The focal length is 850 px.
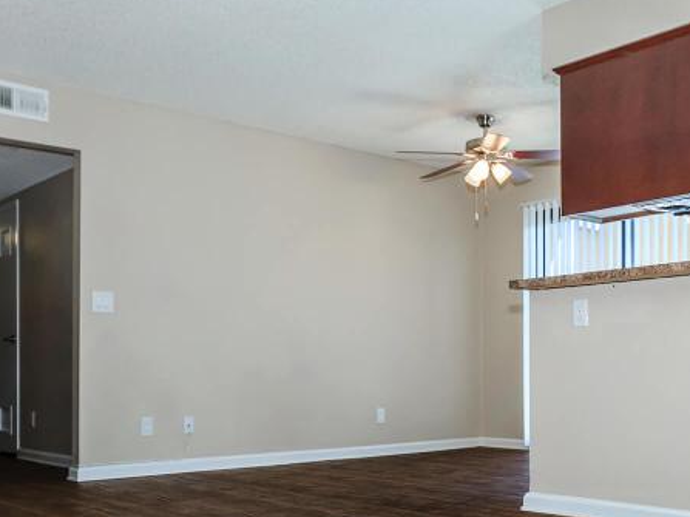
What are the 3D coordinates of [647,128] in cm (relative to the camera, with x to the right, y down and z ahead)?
(134, -56, 373)

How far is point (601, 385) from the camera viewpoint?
368 cm

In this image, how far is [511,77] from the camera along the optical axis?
5372mm

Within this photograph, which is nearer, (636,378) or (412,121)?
(636,378)

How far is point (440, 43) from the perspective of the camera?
4894 mm

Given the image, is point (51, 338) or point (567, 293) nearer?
point (567, 293)

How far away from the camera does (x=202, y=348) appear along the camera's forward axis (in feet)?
19.8

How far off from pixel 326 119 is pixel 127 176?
1434 mm

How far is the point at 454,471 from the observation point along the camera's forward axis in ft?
18.4

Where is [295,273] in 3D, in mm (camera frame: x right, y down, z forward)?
(-346, 149, 6552)

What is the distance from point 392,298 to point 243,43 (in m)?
2.76

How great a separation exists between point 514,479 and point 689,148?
2.49m

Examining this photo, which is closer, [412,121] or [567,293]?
[567,293]

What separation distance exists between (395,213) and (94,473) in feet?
10.4

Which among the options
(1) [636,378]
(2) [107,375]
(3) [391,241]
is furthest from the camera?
(3) [391,241]

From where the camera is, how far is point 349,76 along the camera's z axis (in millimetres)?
5414

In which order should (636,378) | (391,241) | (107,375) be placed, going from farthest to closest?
(391,241) > (107,375) > (636,378)

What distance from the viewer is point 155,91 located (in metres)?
5.82

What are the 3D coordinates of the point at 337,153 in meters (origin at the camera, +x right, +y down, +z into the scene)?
(-0.03, -0.79, 6.95)

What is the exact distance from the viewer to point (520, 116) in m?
6.14

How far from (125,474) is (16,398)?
86.6 inches

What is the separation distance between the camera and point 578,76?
4.12 m

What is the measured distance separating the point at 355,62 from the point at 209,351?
224 centimetres
